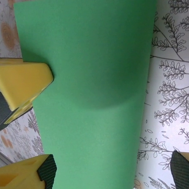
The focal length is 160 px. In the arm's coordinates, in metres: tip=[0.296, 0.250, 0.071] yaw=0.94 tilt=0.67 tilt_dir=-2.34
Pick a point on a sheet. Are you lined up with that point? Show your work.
Sheet: at (90, 95)
Spot straight below the gripper: (156, 121)
Gap right in the picture: about -0.037 m
Gap up in the picture: about 0.027 m
Picture right, in the arm's axes = (cos(yaw), sin(yaw)) = (cos(0.94), sin(0.94)) = (0.590, 0.808)
Picture up, in the arm's axes = (-sin(yaw), cos(yaw)) = (-0.808, 0.590)
Move = gap right * picture right + gap up * picture up = -0.037 * (0.590, 0.808) + 0.027 * (-0.808, 0.590) = (-0.044, -0.014) m
New position = tip + move = (0.296, 0.250) + (-0.044, -0.014) = (0.252, 0.236) m
Distance to move = sqrt((-0.044)^2 + (-0.014)^2) = 0.046 m
Lined up (within 0.02 m)? 0.046 >= 0.02, so no
